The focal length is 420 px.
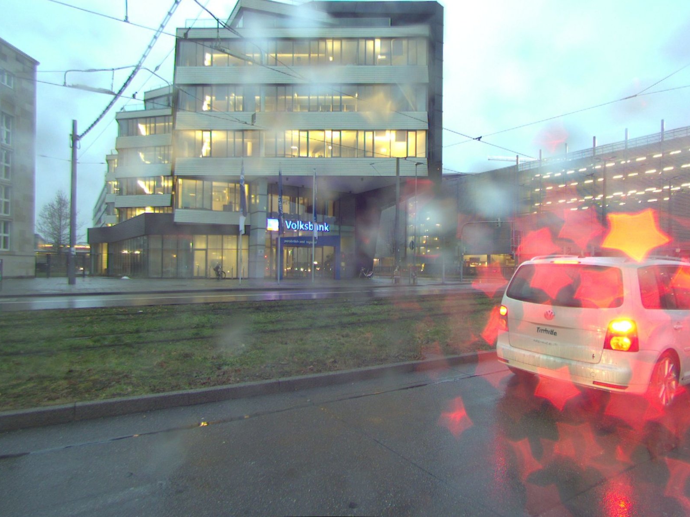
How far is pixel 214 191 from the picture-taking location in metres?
36.3

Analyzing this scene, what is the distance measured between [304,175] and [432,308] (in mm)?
25514

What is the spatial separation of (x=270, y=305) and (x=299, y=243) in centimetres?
2674

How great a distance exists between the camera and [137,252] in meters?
39.3

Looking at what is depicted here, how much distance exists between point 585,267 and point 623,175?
86.3m

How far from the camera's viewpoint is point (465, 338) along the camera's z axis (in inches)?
299

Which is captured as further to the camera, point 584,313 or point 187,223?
point 187,223

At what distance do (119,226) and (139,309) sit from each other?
38.6 metres

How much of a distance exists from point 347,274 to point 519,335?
37162 mm

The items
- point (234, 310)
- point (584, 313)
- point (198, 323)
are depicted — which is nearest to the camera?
point (584, 313)

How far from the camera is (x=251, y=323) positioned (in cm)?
903

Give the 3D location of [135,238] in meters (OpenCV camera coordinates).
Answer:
(-20.36, -1.82, 40.56)

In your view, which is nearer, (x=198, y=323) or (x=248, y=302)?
(x=198, y=323)

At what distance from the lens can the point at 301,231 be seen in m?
43.0

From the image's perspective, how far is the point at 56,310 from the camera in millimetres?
11238

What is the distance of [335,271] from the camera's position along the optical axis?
39.2 meters

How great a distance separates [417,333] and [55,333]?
662 centimetres

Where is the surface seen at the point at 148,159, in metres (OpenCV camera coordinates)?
(-24.75, -12.00, 52.75)

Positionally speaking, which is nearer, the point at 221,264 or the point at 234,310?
the point at 234,310

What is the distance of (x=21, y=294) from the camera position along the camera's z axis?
15.2 m

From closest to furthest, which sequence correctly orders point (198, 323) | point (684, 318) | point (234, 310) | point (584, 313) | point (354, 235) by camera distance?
point (584, 313) < point (684, 318) < point (198, 323) < point (234, 310) < point (354, 235)

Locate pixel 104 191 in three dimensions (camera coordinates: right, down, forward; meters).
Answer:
(-42.67, -11.47, 74.06)

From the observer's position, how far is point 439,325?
8999 mm
